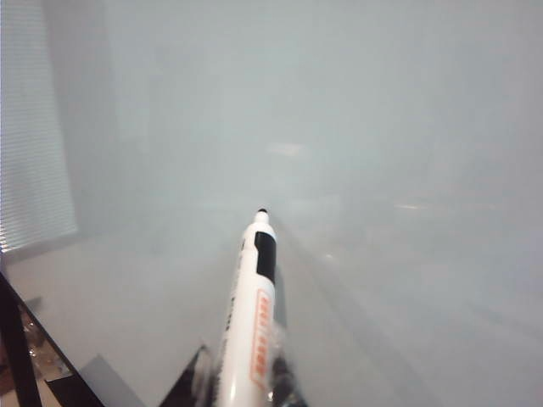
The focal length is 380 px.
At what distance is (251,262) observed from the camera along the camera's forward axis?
136 mm

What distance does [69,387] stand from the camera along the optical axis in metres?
0.503

